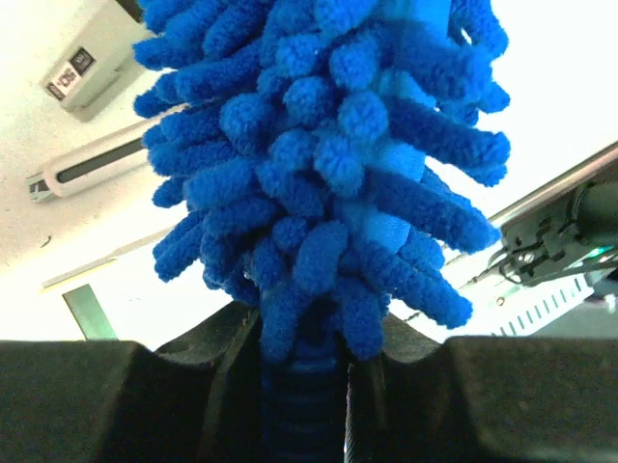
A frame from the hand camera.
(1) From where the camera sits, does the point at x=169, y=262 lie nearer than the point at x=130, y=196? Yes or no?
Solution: Yes
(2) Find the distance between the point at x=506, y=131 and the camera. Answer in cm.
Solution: Approximately 36.6 cm
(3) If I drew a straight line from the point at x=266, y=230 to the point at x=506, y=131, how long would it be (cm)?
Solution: Approximately 35.7 cm
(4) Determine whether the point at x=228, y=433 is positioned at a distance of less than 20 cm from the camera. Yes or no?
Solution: Yes
